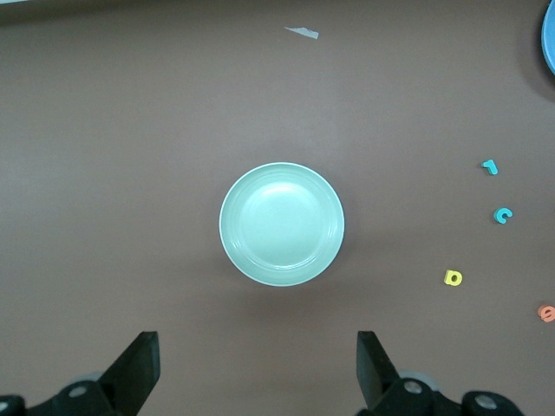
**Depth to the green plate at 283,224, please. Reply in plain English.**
The estimated depth of the green plate at 283,224 from the camera is 54.5 centimeters.

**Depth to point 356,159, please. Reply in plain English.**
The estimated depth of point 356,159 from the camera is 54.3 centimeters.

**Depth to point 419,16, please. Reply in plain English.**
The estimated depth of point 419,16 from the camera is 52.1 centimeters.

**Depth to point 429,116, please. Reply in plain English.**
The estimated depth of point 429,116 from the camera is 53.4 centimeters.

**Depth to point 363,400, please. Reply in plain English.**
The estimated depth of point 363,400 from the camera is 57.4 centimeters.

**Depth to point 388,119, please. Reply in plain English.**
The estimated depth of point 388,119 from the camera is 53.6 centimeters.

